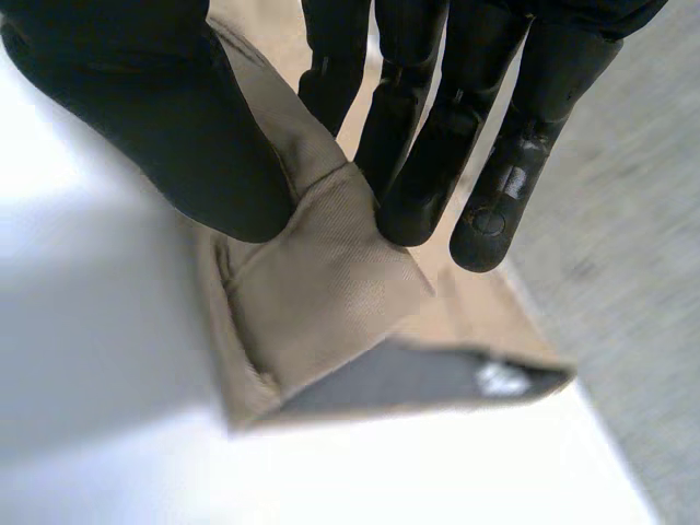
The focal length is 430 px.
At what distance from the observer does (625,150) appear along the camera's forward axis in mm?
486

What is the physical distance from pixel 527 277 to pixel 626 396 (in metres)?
0.172

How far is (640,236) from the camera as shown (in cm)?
48.0

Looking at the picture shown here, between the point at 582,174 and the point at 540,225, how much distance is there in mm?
76

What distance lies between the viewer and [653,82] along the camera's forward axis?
46.9cm

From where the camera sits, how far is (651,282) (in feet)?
1.559

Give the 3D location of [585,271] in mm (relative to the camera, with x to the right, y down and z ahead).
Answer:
(285, 15, 511)

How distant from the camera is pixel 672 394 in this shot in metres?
0.467

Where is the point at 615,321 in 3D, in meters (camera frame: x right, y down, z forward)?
(0.312, 0.072, 0.495)

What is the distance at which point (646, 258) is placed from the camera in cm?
47.6

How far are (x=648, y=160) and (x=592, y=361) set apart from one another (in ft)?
0.781

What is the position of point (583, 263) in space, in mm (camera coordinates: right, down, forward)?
(284, 5, 512)

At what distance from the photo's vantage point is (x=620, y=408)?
0.494 metres

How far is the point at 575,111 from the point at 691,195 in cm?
15.5

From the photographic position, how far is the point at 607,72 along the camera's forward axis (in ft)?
1.615

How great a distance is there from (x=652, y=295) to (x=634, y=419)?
0.143 meters

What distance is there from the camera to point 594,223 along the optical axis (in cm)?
50.4

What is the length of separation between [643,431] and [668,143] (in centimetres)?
32.1
